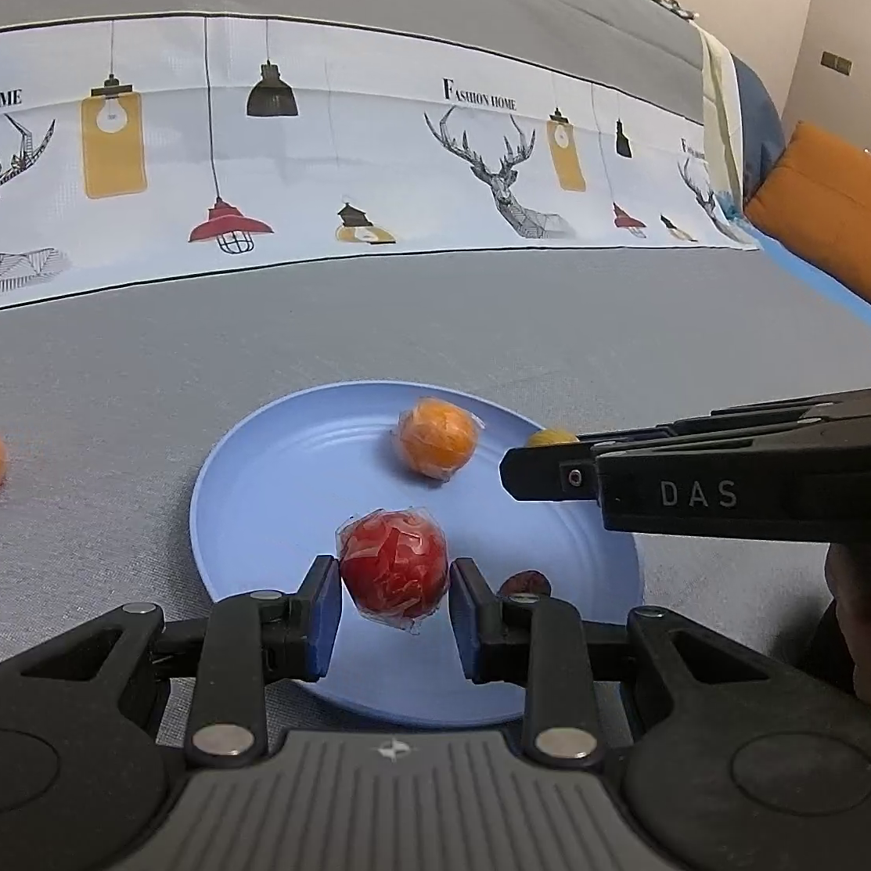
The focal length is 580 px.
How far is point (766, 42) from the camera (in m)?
1.253
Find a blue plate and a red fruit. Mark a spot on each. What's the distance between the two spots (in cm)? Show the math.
Blue plate: pixel (313, 459), depth ≈ 29.5 cm
Red fruit: pixel (391, 555), depth ≈ 14.7 cm
Gap across the image ≈ 4.5 cm
Depth gap = 29.5 - 14.7 = 14.8 cm
Total distance = √(gap across the image² + depth gap²) = √(4.5² + 14.8²) = 15.5 cm
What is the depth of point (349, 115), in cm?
57.9
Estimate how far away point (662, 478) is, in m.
0.126
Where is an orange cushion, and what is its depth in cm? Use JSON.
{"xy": [847, 212], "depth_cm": 102.6}
